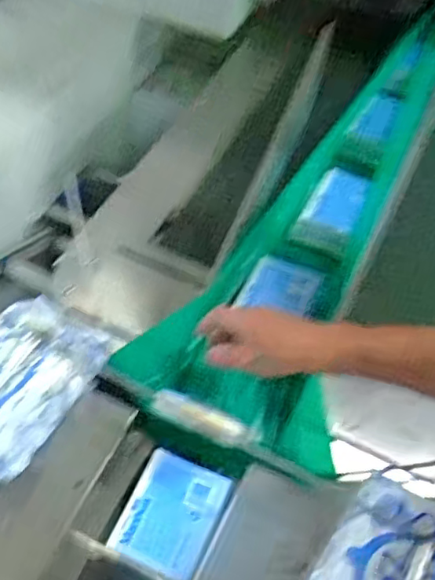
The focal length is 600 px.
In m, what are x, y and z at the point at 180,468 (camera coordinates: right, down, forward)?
(-0.040, 0.190, 0.618)

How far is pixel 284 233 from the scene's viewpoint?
2.892 ft

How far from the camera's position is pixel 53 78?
5.117ft

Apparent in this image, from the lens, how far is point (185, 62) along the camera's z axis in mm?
1255

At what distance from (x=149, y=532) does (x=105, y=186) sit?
0.768 m

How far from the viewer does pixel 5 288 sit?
1090mm

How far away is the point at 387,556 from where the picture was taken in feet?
1.610

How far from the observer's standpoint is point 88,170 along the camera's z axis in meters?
1.168

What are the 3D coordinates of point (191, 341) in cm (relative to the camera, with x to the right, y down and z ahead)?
(-3.4, 6.5, 72.4)

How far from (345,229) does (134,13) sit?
865 mm

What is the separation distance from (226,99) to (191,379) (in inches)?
29.96

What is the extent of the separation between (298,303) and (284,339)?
0.221 metres

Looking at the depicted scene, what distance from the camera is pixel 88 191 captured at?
117.5cm

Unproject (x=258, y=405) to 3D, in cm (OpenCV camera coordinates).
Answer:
(4.7, 14.1, 71.9)

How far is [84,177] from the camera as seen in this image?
116.0 centimetres

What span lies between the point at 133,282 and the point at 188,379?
0.220 metres

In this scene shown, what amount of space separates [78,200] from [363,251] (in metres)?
0.570

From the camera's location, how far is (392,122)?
1085mm

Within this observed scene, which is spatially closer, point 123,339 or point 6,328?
point 6,328
